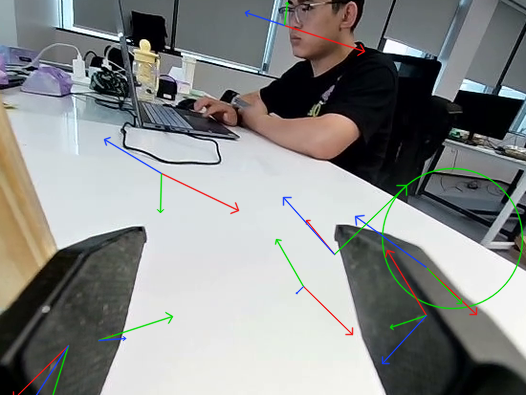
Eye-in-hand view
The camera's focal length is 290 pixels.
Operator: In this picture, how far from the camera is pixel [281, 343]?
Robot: About 0.180 meters from the camera.
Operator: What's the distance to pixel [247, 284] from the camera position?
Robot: It's 0.227 meters away.
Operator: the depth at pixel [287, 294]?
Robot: About 0.228 meters from the camera.
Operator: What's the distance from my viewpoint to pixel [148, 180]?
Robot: Its depth is about 0.377 meters.
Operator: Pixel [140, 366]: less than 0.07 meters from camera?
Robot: Nope
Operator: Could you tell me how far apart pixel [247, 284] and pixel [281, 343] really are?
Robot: It's about 0.058 meters.
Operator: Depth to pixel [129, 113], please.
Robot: It's roughly 0.768 meters from the lens.
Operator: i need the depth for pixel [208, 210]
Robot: Somewhere near 0.337 meters.
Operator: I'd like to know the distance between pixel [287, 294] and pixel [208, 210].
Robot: Around 0.152 meters, point to point.
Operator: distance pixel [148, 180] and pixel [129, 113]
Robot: approx 0.483 meters
